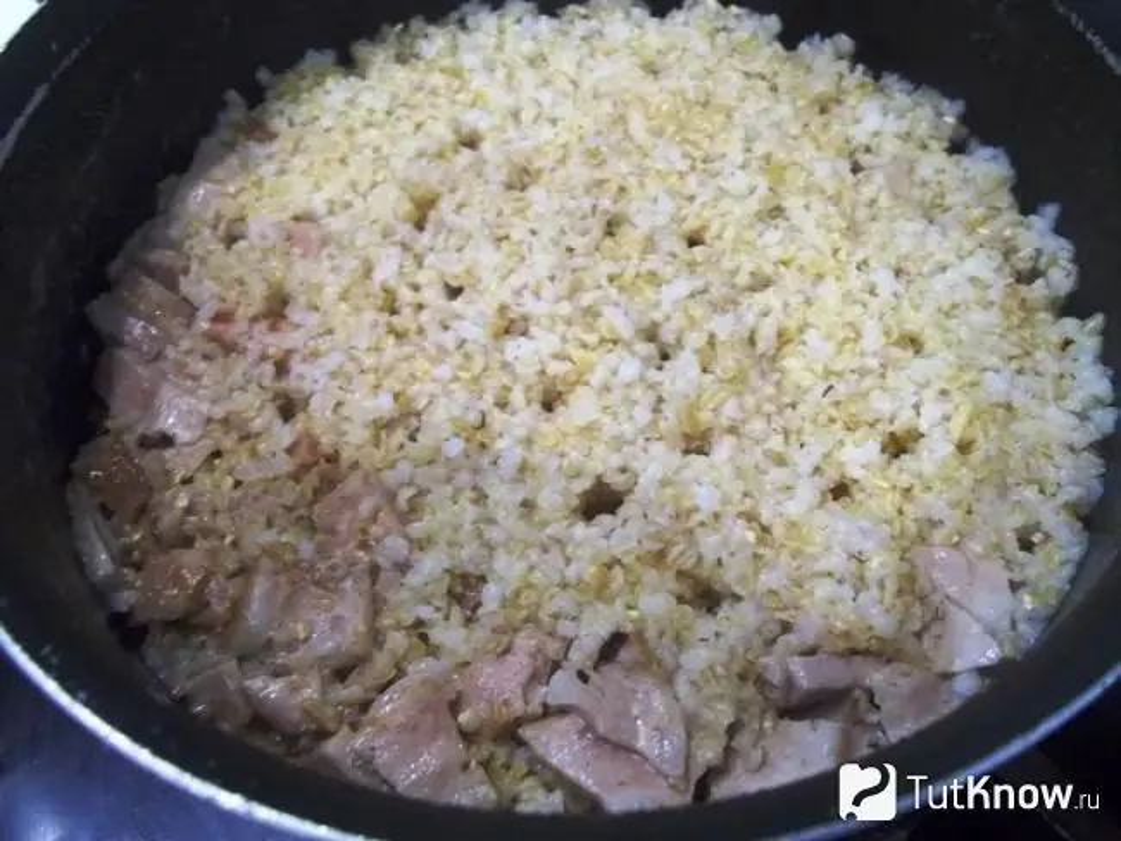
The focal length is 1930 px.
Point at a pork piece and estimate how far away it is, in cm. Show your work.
Location: (599, 766)
Endpoints: (523, 724), (683, 803)
Span in the image = sqrt((683 - 523)^2 + (803 - 724)^2) = 178 px
Physical span ≈ 3.6 cm
Depth = focal length * physical span / span in the image = 1930 * 3.6 / 178 = 39.0 cm
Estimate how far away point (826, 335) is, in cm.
46.4
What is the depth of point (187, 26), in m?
0.483
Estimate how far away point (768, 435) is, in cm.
44.9
